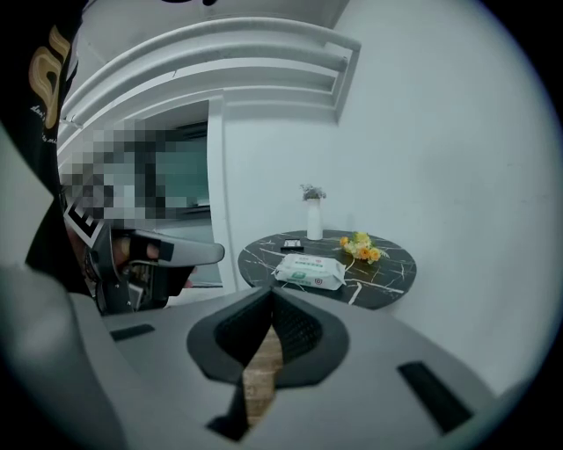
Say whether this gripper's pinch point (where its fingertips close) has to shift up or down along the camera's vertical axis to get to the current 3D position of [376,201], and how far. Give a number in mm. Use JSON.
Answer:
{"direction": "up", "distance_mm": 189}

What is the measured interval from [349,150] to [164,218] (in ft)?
5.832

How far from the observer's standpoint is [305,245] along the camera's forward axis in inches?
26.38

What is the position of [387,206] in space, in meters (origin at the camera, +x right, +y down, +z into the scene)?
(0.629, -0.099, 0.616)

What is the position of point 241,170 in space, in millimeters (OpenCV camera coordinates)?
(-251, -388, 903)

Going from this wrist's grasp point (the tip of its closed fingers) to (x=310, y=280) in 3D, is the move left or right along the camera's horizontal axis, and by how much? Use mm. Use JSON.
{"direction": "right", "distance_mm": 96}

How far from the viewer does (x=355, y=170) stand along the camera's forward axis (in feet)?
2.784

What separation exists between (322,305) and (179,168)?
164.1 centimetres

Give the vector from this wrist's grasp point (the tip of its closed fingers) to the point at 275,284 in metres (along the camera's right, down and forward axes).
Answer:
(0.006, 0.124, 0.259)

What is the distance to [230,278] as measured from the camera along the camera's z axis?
97.1 cm

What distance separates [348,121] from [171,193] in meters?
1.812

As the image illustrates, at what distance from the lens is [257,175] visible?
92.4 centimetres

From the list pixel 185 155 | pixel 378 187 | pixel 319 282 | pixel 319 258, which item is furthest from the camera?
pixel 185 155

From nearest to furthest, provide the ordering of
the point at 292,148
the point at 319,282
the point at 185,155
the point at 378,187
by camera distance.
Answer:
the point at 319,282, the point at 378,187, the point at 292,148, the point at 185,155

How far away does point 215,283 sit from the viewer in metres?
1.380

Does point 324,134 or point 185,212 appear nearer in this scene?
point 324,134

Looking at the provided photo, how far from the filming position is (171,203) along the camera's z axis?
1.245 metres

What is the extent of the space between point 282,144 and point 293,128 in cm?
16.9

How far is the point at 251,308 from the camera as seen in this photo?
80 millimetres

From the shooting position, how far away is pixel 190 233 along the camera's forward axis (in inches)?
47.68

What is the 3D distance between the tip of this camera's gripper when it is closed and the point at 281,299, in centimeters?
1.9

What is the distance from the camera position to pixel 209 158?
2.681ft

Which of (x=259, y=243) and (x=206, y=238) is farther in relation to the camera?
(x=206, y=238)

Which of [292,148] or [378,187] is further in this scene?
[292,148]

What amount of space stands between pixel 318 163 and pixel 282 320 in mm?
1090

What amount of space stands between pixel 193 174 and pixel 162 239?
142.0cm

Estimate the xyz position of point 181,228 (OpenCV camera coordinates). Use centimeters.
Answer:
(-96.6, 4.5, 118.9)
